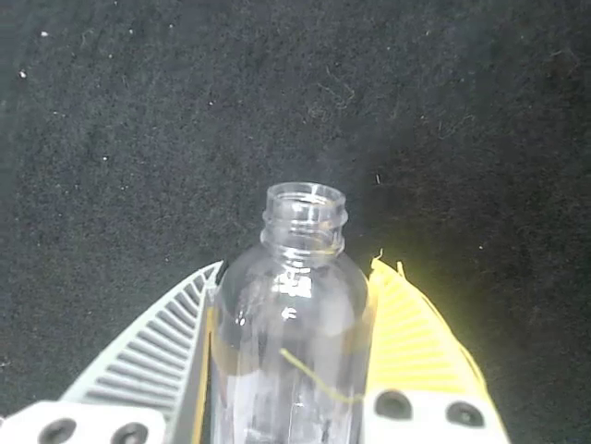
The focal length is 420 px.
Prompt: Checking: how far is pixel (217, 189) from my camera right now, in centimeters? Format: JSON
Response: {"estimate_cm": 15.3}

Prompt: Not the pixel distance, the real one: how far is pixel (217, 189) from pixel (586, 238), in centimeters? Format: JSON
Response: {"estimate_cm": 12.9}

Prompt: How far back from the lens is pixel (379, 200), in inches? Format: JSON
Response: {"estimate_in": 5.8}

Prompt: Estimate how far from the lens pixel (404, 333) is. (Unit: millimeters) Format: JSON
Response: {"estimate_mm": 101}

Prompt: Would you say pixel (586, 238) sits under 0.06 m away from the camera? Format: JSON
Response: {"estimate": false}

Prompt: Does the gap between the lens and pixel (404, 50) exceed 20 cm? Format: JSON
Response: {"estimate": false}

